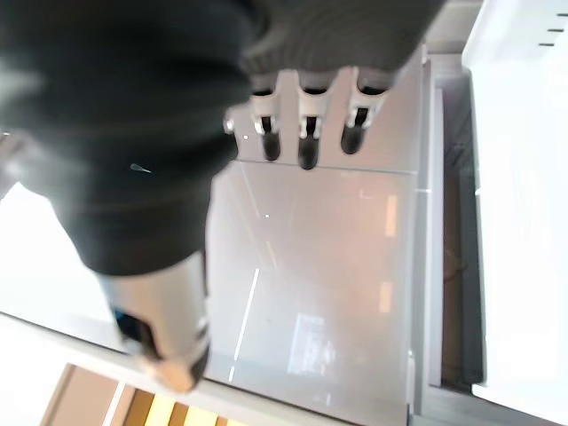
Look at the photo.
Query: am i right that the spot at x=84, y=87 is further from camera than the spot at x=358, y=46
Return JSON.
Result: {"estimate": false}
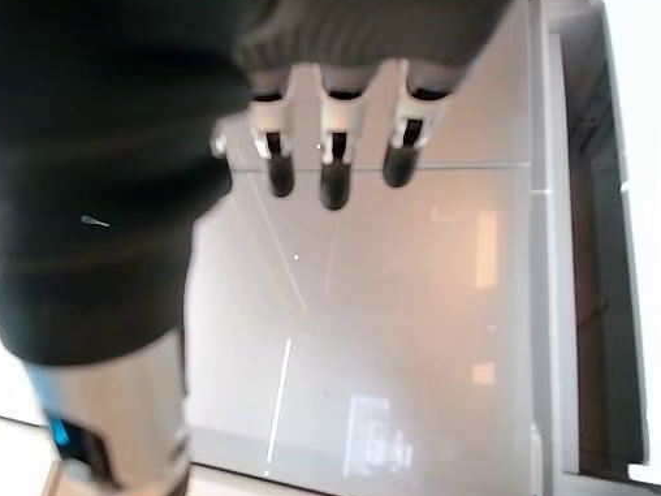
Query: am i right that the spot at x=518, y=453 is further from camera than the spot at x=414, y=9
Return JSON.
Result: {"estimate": true}
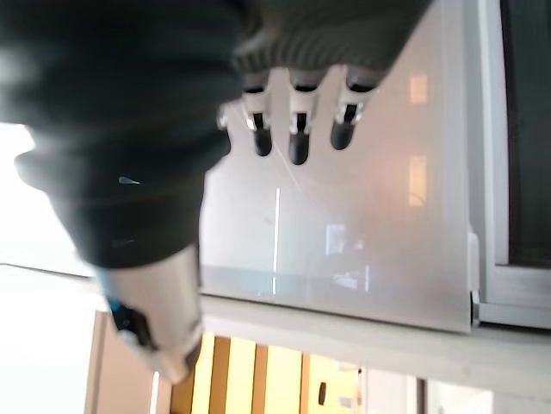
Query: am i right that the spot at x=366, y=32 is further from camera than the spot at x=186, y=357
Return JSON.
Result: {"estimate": false}
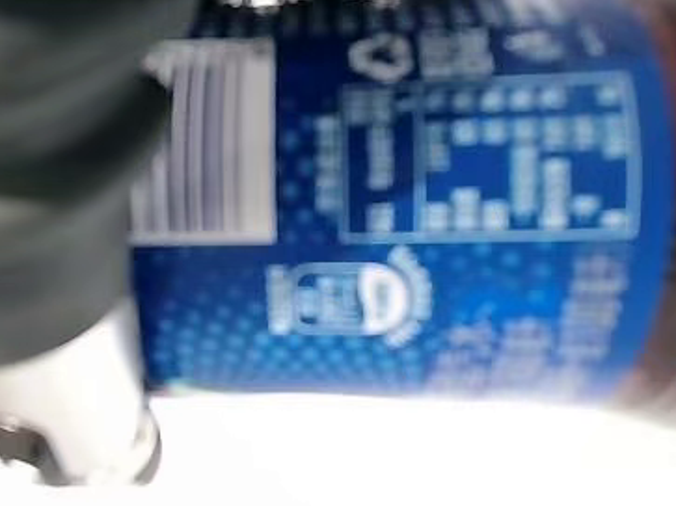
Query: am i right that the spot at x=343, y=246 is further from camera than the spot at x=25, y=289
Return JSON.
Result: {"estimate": true}
